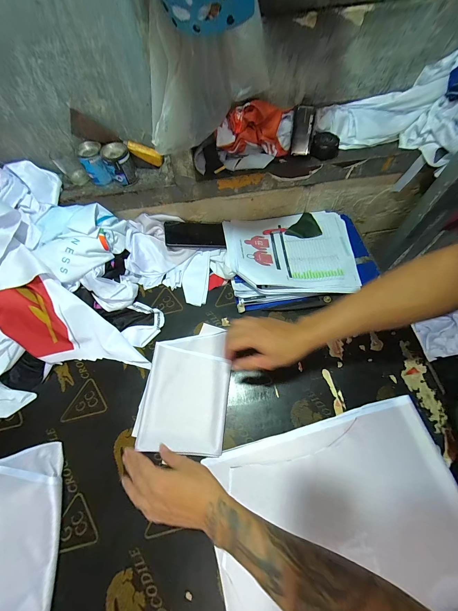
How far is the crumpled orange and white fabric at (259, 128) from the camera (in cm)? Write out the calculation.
Endpoints: (216, 129), (292, 129)
Physical size ≈ 16.0 cm
Size in pixels = 292 − 216 = 76 px
Focal length ≈ 240 px
Depth = focal length × physical size ÷ size in pixels = 240 × 16.0 ÷ 76 = 50.5 cm
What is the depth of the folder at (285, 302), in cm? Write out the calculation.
Endpoints: (238, 312), (362, 240)
Physical size ≈ 35.8 cm
Size in pixels = √((362 − 238)² + (312 − 240)²) = 143 px
Depth = focal length × physical size ÷ size in pixels = 240 × 35.8 ÷ 143 = 60.1 cm
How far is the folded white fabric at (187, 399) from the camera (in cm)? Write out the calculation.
Endpoints: (203, 327), (202, 457)
Physical size ≈ 26.6 cm
Size in pixels = √((203 − 202)² + (457 − 327)²) = 130 px
Depth = focal length × physical size ÷ size in pixels = 240 × 26.6 ÷ 130 = 49.1 cm
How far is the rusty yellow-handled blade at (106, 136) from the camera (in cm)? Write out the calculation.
Endpoints: (69, 119), (162, 165)
Physical size ≈ 20.6 cm
Size in pixels = √((162 − 69)² + (165 − 119)²) = 104 px
Depth = focal length × physical size ÷ size in pixels = 240 × 20.6 ÷ 104 = 47.5 cm
